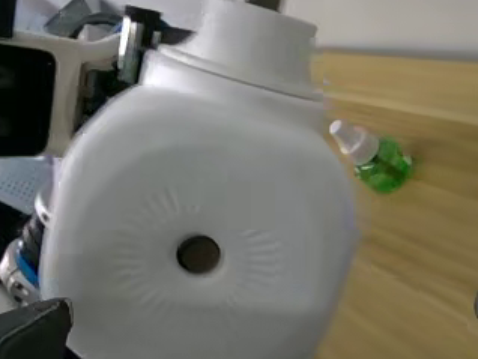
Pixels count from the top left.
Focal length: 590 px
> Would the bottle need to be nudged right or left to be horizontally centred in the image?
left
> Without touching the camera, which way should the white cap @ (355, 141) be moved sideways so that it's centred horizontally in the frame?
left
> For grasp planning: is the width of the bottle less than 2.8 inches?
yes
